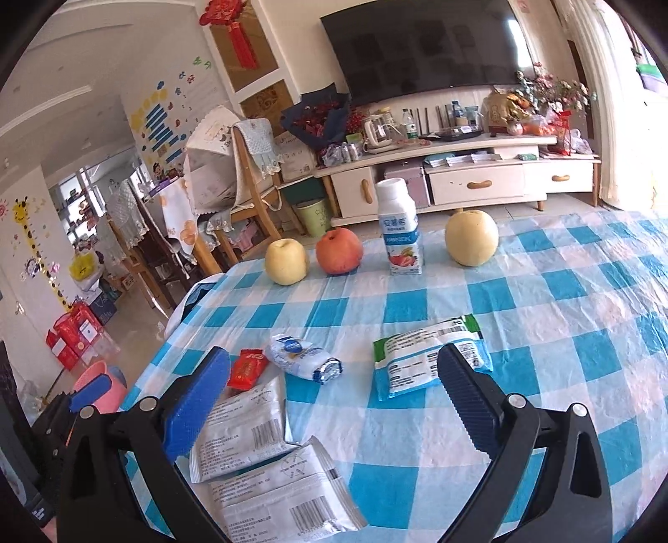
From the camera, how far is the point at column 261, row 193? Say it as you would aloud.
One hundred fifty-five centimetres
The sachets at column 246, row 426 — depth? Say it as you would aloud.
Twenty-two centimetres
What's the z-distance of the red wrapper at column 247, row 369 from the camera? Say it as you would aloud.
Twenty-eight centimetres
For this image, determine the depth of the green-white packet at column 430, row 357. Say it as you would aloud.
Twenty-two centimetres
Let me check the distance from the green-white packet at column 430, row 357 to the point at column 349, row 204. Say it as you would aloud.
One hundred thirty-eight centimetres
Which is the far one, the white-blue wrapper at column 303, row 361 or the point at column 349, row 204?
The point at column 349, row 204
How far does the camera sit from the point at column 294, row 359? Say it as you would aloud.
Twenty-six centimetres
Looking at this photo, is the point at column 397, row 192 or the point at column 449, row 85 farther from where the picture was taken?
The point at column 449, row 85
